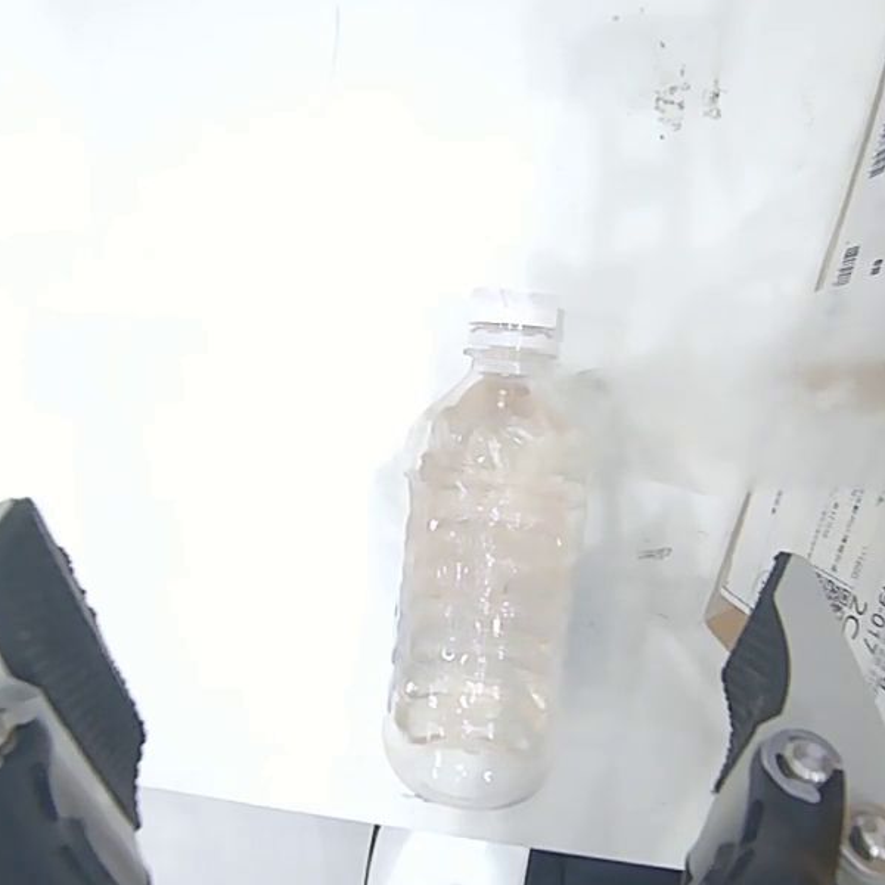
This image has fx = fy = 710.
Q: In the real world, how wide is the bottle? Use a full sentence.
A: Edge to edge, the bottle spans 2.3 in.
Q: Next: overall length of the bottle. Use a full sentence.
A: The true length of the bottle, not its pixel size, is 7.6 in.
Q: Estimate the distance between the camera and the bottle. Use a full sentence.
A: The bottle sits 8.8 in from the camera.
